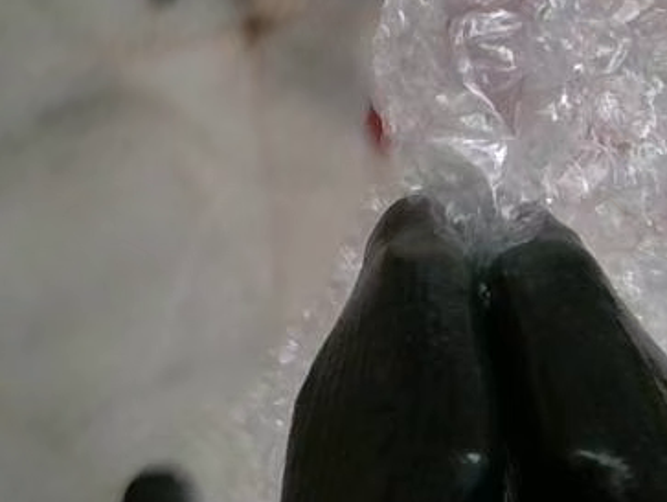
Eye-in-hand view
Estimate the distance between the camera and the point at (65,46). About 79.9 centimetres.
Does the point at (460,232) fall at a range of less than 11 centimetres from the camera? yes
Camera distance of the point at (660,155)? I'd say 11.2 centimetres.
